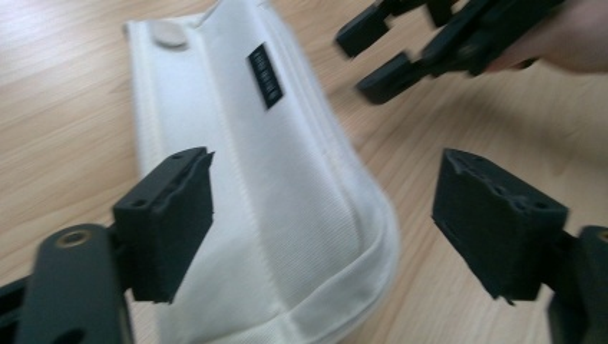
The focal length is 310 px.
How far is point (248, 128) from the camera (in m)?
0.190
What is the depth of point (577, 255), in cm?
6.1
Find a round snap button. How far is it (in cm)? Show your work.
Pixel: (171, 32)
Edges: (151, 34), (184, 34)
Size in the image = 184 - 151 = 33 px
Physical size ~ 2.2 cm
Depth = focal length * physical size / size in the image = 310 * 2.2 / 33 = 20.7 cm
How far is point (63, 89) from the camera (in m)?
0.213
